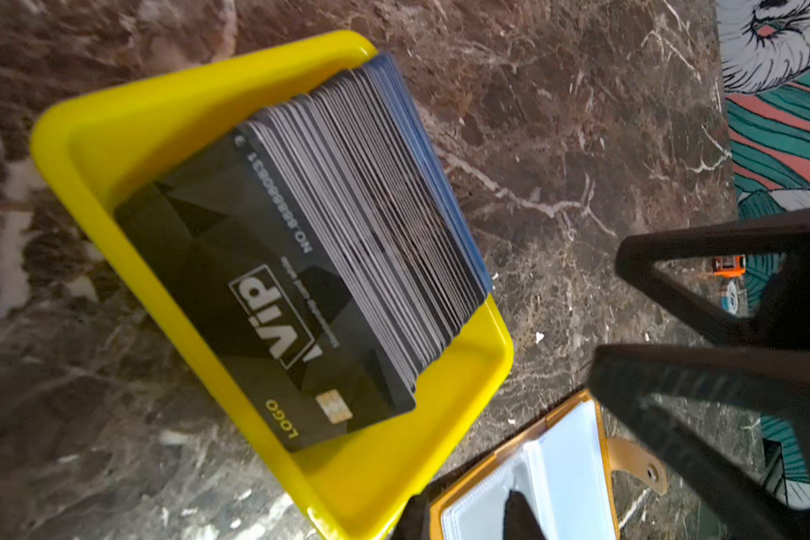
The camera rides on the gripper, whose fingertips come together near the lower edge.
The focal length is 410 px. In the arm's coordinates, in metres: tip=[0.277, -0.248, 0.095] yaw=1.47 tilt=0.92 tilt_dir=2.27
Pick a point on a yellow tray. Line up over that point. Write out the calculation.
Yellow tray: at (110, 137)
Going straight down, the gripper lands at: (337, 462)
Gap right in the image ≈ -0.067 m
Gap up in the image ≈ 0.082 m
Image right, in the arm's axes = (cos(yaw), sin(yaw)) = (cos(1.47), sin(1.47)) = (0.101, 0.995)
Image up, in the arm's axes = (-sin(yaw), cos(yaw)) = (-0.995, 0.101)
Move = gap right × image right + gap up × image up = -0.067 × (0.101, 0.995) + 0.082 × (-0.995, 0.101) = (-0.088, -0.058) m
Goal = tip + move = (0.277, -0.248) + (-0.088, -0.058) = (0.189, -0.306) m
Length of the move = √((-0.088)² + (-0.058)²) = 0.105 m
Lined up before moving (within 0.02 m)? 0.105 ≥ 0.02, so no
